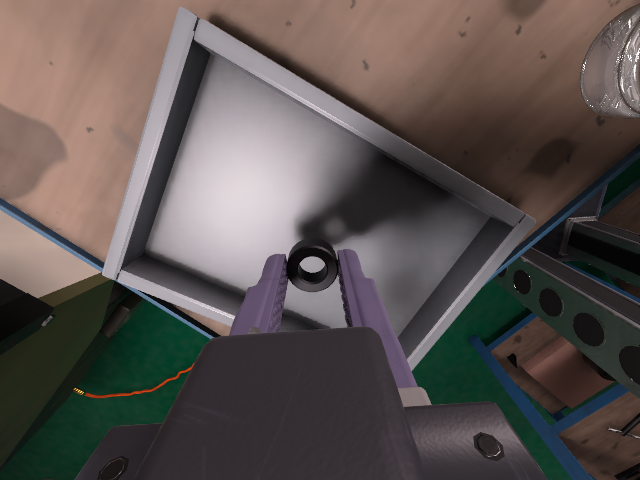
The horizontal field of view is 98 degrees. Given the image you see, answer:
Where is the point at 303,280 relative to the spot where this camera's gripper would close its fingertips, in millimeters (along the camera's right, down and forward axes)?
(-5, 9, -7)

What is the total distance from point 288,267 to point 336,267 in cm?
2.7

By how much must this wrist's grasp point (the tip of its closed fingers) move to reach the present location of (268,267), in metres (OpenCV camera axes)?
(-0.023, 0.000, -0.020)

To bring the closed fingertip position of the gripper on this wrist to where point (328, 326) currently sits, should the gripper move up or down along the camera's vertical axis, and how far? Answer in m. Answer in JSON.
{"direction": "down", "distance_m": 0.060}

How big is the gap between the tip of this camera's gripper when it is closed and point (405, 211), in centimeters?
8.4

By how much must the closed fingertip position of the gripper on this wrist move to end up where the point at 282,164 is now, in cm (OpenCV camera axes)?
(-2.1, -6.6, 2.1)

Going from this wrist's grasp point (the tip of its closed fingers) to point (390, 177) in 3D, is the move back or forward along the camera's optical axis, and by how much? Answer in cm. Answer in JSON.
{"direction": "forward", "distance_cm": 2.6}

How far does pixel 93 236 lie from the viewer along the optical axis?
0.210 m

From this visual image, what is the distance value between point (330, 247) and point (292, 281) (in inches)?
1.17

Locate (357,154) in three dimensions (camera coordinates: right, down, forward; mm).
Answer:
(25, -58, 188)

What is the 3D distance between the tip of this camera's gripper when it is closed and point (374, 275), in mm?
73

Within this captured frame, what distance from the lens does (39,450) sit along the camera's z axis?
5.677 ft

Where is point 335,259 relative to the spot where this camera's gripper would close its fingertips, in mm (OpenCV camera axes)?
(13, -4, -12)

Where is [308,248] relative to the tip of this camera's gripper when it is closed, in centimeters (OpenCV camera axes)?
(-0.2, -1.0, -1.5)

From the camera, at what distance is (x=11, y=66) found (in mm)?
170

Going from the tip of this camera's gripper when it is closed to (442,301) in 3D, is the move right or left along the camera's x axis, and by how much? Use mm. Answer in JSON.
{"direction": "right", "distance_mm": 98}

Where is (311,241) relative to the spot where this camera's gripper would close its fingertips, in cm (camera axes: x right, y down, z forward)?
(0.0, -1.4, -0.9)

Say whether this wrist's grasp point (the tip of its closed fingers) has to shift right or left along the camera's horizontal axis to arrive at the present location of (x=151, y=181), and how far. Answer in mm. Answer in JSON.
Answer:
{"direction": "left", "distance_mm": 99}

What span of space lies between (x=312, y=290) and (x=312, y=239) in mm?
30

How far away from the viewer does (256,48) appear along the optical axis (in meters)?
0.169
